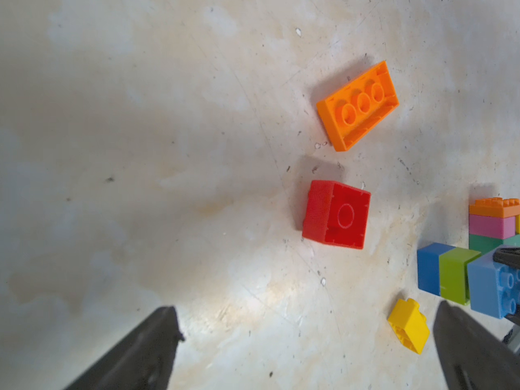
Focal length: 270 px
are the fingers sitting to the right of the orange brick located at (x=360, y=105)? Reply YES or NO.
Answer: NO.
Is the straight-line distance from the robot's fingertips to the blue brick located at (x=501, y=285) more than 120 mm? Reply YES or NO.
Answer: YES.
Down or up in the picture: which way must the orange brick located at (x=360, y=105) go to end up at the blue brick located at (x=501, y=285)?
Answer: down
